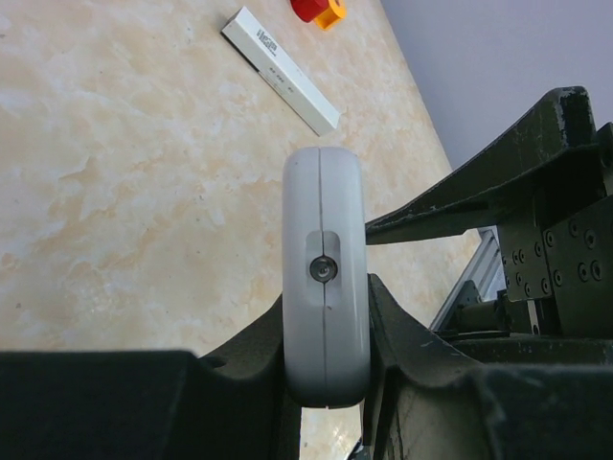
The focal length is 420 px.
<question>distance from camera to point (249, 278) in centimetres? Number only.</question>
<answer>35.0</answer>
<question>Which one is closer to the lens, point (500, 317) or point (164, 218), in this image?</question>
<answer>point (164, 218)</answer>
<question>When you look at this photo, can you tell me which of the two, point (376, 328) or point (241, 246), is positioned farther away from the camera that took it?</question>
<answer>point (241, 246)</answer>
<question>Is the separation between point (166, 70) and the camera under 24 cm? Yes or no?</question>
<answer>no</answer>
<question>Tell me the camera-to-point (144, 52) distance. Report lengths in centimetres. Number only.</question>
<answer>33.7</answer>
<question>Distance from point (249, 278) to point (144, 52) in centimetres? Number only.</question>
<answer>19.9</answer>
